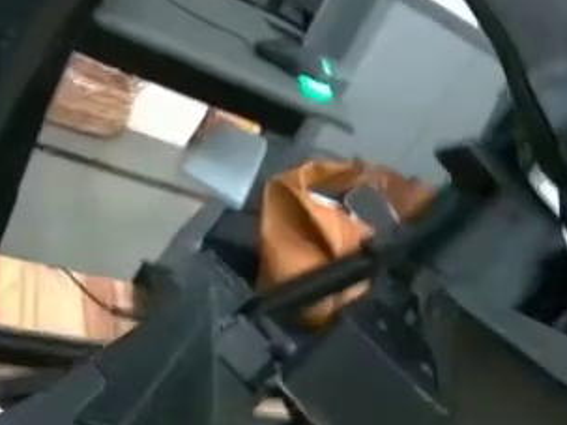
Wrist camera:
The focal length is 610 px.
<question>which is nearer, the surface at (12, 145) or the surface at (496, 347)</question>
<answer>The surface at (496, 347).</answer>
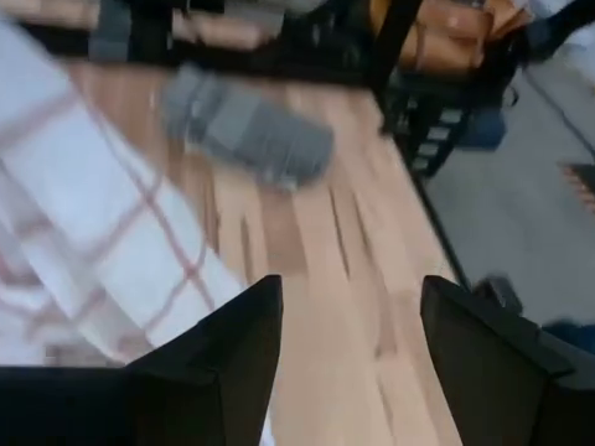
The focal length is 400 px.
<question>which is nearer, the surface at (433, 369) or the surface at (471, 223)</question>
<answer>The surface at (433, 369).</answer>
